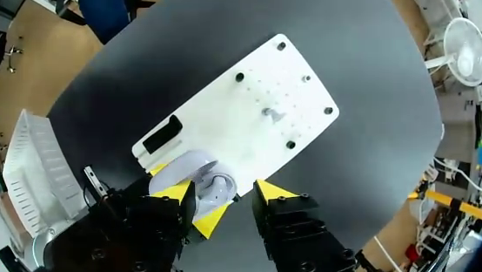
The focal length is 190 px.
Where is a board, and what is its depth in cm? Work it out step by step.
Location: (249, 109)
Endpoints: (204, 88), (271, 174)
Apparent size = √((271 − 204)² + (174 − 88)²) = 109 px
Real size ≈ 15.8 cm
Depth = focal length × real size ÷ apparent size = 190 × 15.8 ÷ 109 = 27.5 cm
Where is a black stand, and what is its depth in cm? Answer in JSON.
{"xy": [163, 134], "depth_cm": 23.2}
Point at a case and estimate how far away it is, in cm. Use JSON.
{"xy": [199, 177], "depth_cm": 10.7}
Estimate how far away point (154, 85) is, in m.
0.265
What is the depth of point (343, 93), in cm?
26.4
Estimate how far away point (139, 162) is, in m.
0.255
